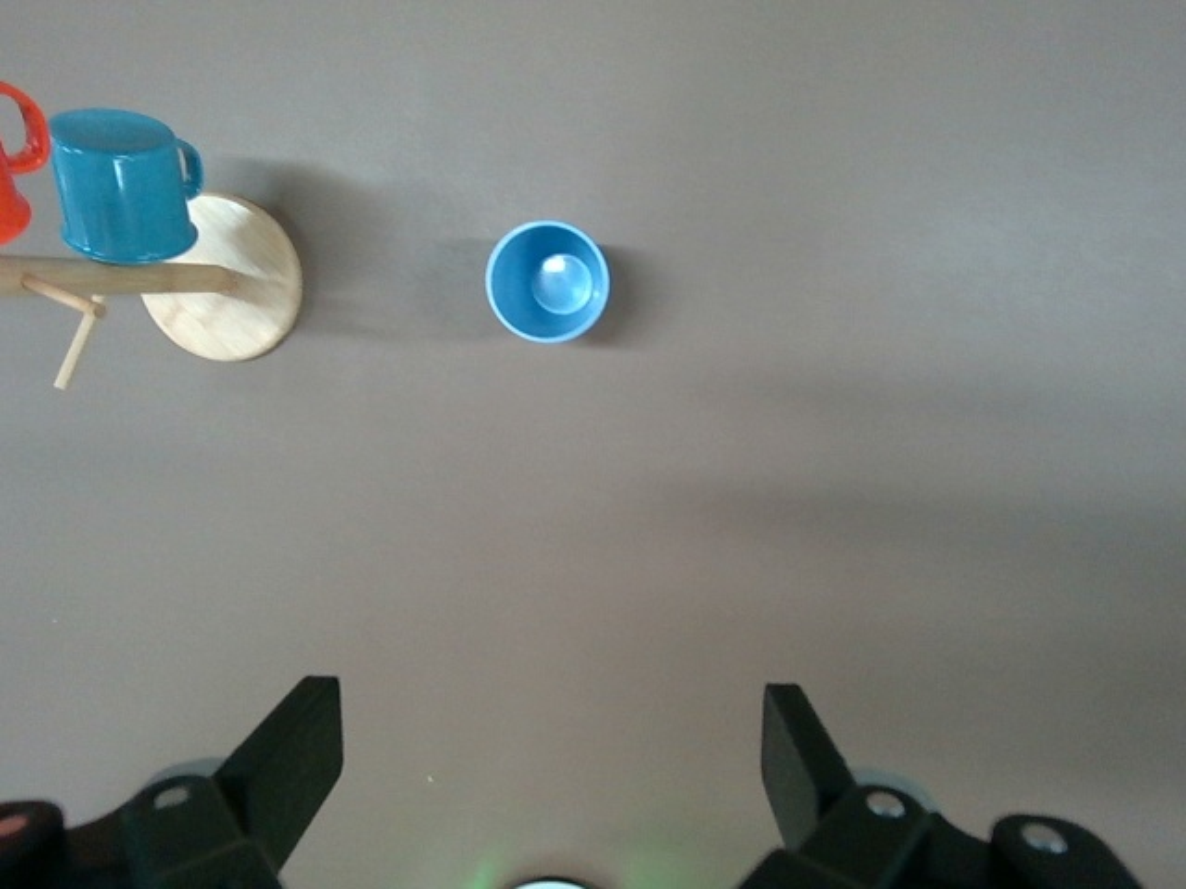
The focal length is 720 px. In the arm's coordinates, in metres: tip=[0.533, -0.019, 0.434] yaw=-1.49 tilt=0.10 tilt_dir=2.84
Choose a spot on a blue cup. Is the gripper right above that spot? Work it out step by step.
Blue cup: pixel (125, 175)
Spot straight below the gripper: (606, 431)
Offset right in the image ≈ -0.273 m
Offset up in the image ≈ 0.181 m
Image right, in the arm's axes = (cos(yaw), sin(yaw)) = (cos(-1.49), sin(-1.49)) = (0.081, -0.997)
Image up, in the arm's axes = (-sin(yaw), cos(yaw)) = (0.997, 0.081)
Move = offset right * image right + offset up * image up = -0.273 * (0.081, -0.997) + 0.181 * (0.997, 0.081) = (0.158, 0.287) m
New position = tip + move = (0.533, -0.019) + (0.158, 0.287) = (0.691, 0.268) m
Length of the move = sqrt(0.158^2 + 0.287^2) = 0.328 m
Lined up (within 0.02 m)? 0.328 >= 0.02, so no
